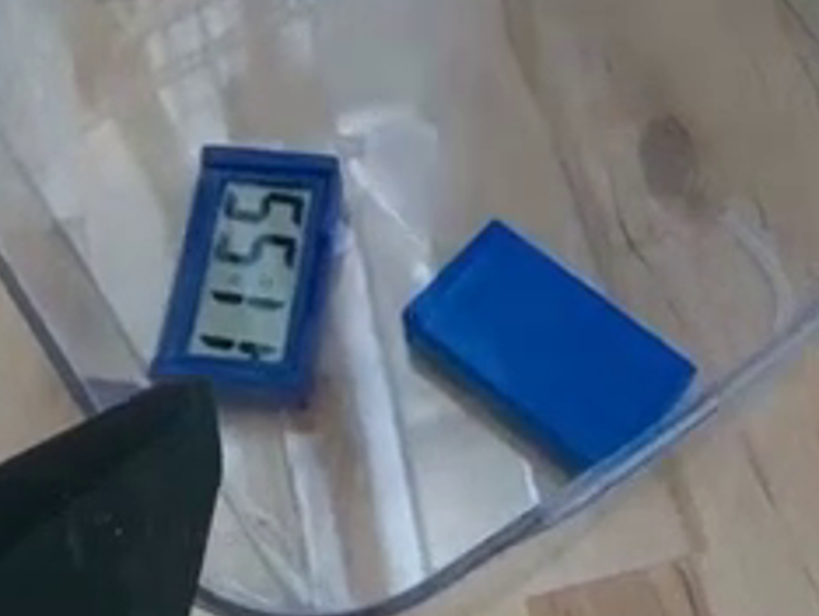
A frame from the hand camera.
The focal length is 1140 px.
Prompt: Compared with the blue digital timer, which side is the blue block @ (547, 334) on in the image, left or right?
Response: Right

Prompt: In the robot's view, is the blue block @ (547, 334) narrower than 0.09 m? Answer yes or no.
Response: Yes

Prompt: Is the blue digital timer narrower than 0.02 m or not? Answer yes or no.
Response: No

